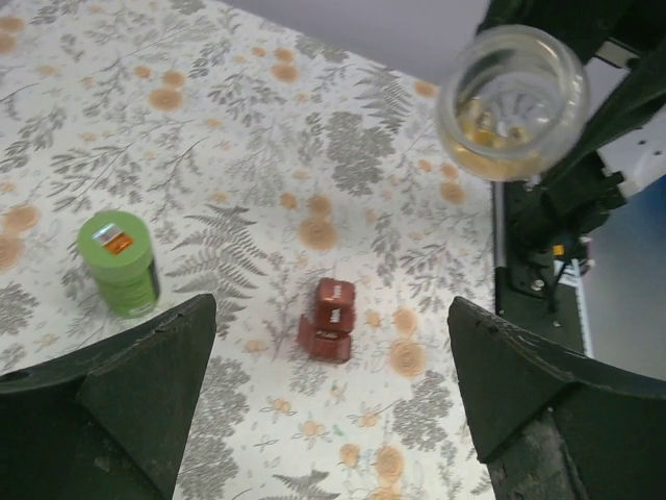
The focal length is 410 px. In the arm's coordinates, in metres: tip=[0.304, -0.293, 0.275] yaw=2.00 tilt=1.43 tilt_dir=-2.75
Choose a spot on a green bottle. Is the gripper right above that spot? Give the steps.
Green bottle: at (114, 245)
Spot straight below the gripper: (258, 423)
Offset right in the picture ≈ -0.127 m
Offset up in the picture ≈ 0.099 m
Picture right, in the arm's axes = (cos(yaw), sin(yaw)) = (cos(2.00), sin(2.00)) = (-0.416, 0.909)
Picture up, in the arm's axes = (-sin(yaw), cos(yaw)) = (-0.909, -0.416)
Move = offset right × picture right + offset up × picture up = -0.127 × (-0.416, 0.909) + 0.099 × (-0.909, -0.416) = (-0.037, -0.157) m
Goal = tip + move = (0.304, -0.293) + (-0.037, -0.157) = (0.267, -0.450) m
Distance to move = √((-0.037)² + (-0.157)²) = 0.161 m
Lined up (within 0.02 m)? 0.161 ≥ 0.02, so no
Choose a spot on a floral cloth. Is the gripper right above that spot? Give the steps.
Floral cloth: at (281, 164)
Spot straight below the gripper: (258, 423)
Offset right in the picture ≈ -0.005 m (as if seen from straight overhead; perspective puts the point's pixel right of the landing spot)
Offset up in the picture ≈ 0.309 m
Picture right, in the arm's axes = (cos(yaw), sin(yaw)) = (cos(2.00), sin(2.00)) = (-0.416, 0.909)
Picture up, in the arm's axes = (-sin(yaw), cos(yaw)) = (-0.909, -0.416)
Move = offset right × picture right + offset up × picture up = -0.005 × (-0.416, 0.909) + 0.309 × (-0.909, -0.416) = (-0.279, -0.133) m
Goal = tip + move = (0.304, -0.293) + (-0.279, -0.133) = (0.025, -0.426) m
Distance to move = √((-0.279)² + (-0.133)²) = 0.309 m
Lined up (within 0.02 m)? 0.309 ≥ 0.02, so no
